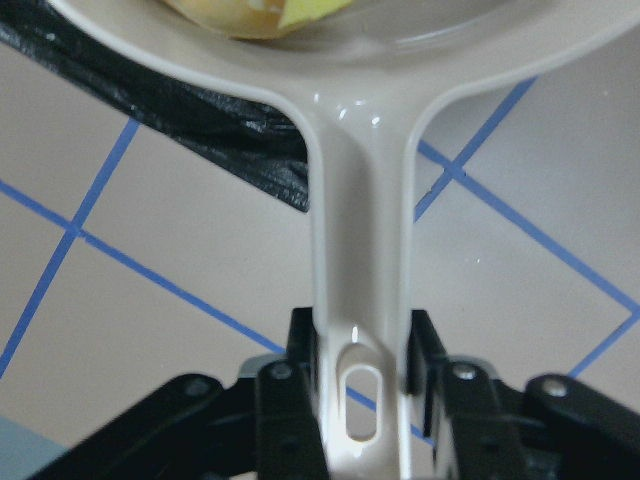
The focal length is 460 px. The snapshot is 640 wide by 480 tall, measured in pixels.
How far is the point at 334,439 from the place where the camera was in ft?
0.523

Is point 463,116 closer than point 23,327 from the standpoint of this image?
Yes

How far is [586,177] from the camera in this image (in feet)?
1.327

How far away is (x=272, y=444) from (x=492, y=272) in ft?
1.275

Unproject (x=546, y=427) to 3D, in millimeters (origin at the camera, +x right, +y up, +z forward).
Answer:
(48, -41, 100)

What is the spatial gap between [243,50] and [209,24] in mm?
13

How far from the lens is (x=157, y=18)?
0.152 metres

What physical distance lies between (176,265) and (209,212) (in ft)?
0.211

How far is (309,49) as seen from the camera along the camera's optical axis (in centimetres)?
15.5

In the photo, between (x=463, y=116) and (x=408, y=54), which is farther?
(x=463, y=116)

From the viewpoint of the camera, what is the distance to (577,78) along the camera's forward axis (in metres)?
0.380

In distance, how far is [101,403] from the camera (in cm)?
50.1

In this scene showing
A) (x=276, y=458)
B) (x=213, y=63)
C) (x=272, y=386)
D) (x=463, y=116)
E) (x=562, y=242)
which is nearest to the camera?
(x=276, y=458)

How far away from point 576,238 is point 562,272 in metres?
0.035

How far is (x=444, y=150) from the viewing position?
399 mm

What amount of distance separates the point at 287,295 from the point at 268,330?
44 mm

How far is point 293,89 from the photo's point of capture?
0.476ft

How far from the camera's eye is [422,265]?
17.09 inches

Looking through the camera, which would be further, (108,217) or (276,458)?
(108,217)

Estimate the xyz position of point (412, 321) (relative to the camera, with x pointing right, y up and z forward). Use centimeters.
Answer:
(2.8, -2.6, 14.7)

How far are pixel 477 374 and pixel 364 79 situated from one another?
0.307 feet

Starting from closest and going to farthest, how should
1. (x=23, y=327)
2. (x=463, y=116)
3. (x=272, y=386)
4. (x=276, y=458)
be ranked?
(x=276, y=458)
(x=272, y=386)
(x=463, y=116)
(x=23, y=327)

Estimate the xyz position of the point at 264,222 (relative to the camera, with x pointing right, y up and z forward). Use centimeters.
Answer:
(-5.6, 1.5, 43.1)
